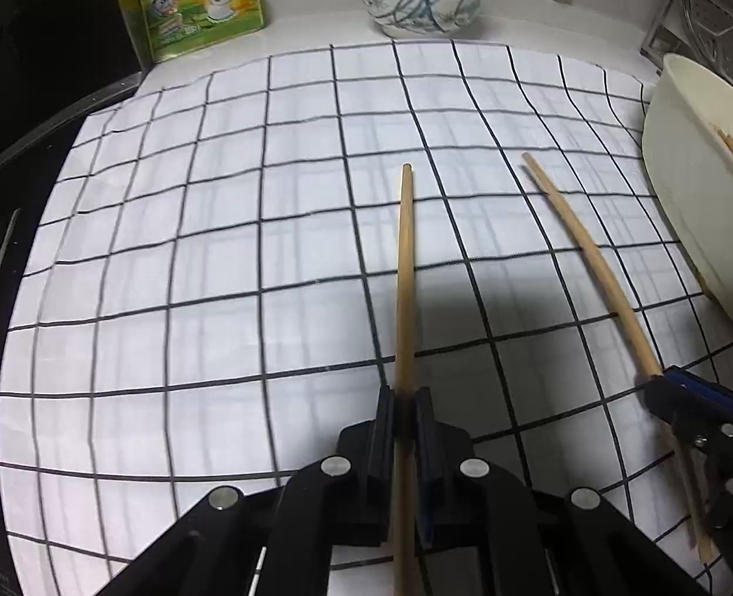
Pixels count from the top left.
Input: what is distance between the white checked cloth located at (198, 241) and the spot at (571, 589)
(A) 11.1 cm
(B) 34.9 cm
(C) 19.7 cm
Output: (C)
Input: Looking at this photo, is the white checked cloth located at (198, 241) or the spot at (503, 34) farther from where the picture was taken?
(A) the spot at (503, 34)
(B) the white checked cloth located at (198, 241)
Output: (A)
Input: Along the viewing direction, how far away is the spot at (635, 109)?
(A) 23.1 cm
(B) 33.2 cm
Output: (A)
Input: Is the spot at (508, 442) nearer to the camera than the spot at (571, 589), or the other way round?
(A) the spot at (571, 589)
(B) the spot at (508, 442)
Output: (A)
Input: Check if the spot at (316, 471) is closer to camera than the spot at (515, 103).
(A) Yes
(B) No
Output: (A)
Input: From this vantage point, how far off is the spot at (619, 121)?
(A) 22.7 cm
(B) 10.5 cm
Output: (A)
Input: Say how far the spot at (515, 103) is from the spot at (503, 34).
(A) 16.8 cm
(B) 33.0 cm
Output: (A)
